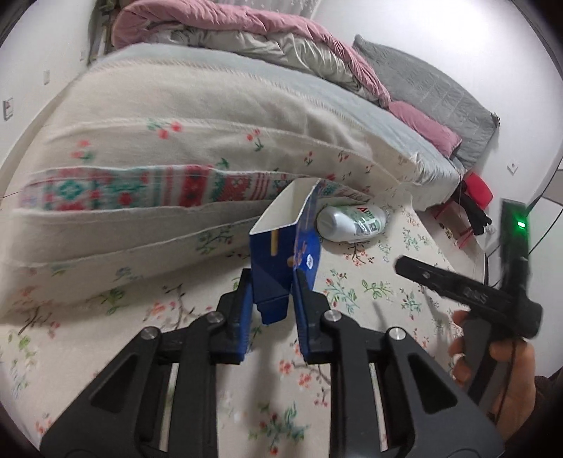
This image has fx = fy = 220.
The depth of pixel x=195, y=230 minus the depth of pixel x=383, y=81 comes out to -144 cm.
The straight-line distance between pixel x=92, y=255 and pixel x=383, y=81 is 235 cm.
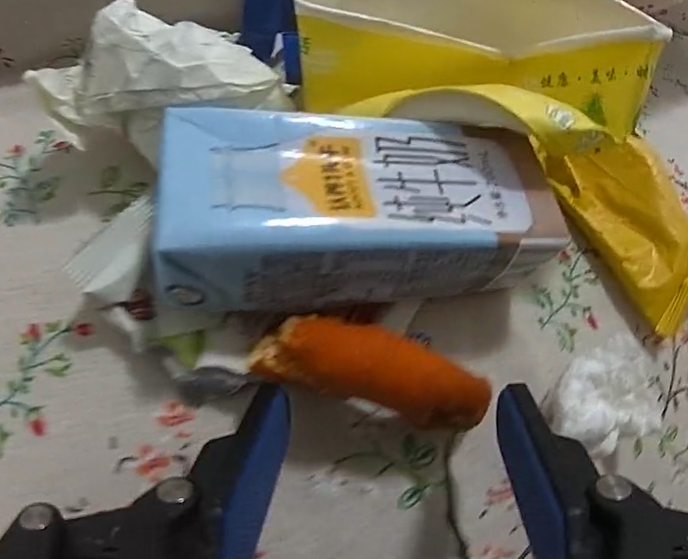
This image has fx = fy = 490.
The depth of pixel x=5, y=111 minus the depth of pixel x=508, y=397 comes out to 6 cm.
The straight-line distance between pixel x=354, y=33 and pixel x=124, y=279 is 11 cm.
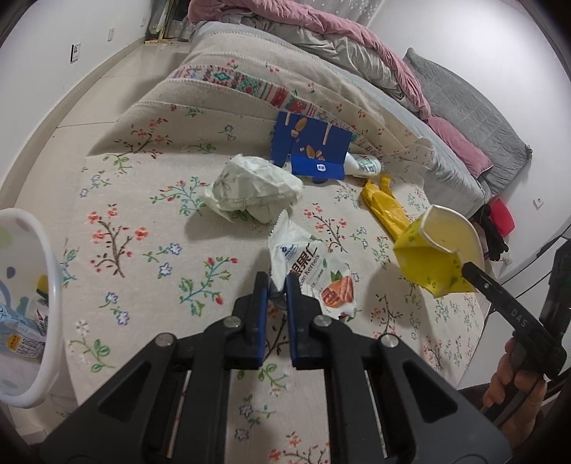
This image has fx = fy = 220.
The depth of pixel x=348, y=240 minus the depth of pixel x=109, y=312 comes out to 13 cm.
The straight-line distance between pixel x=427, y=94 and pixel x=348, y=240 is 233 cm.
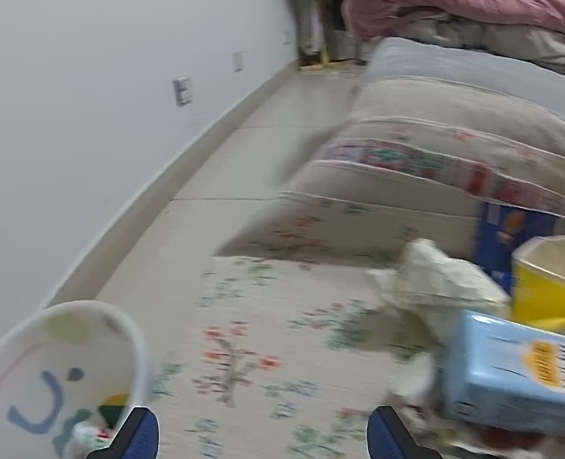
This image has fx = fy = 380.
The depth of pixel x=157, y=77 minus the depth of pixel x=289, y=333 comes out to 76 cm.
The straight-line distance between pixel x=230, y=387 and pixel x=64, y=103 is 73 cm.
